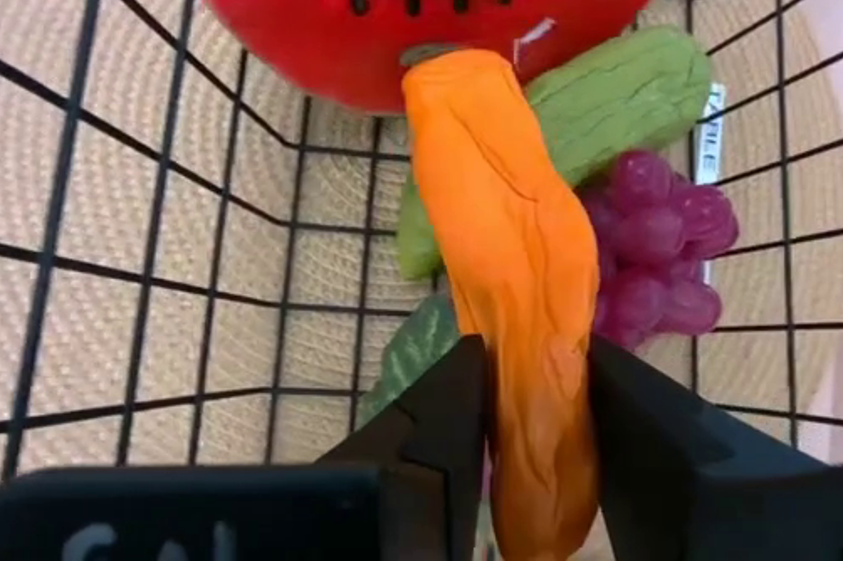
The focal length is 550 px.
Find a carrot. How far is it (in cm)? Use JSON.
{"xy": [513, 227], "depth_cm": 9.6}
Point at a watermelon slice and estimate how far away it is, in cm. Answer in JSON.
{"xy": [329, 14], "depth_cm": 13.6}
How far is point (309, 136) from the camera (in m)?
0.199
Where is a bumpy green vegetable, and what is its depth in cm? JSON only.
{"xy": [617, 101], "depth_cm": 17.4}
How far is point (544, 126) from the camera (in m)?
0.170
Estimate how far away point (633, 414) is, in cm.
7.5
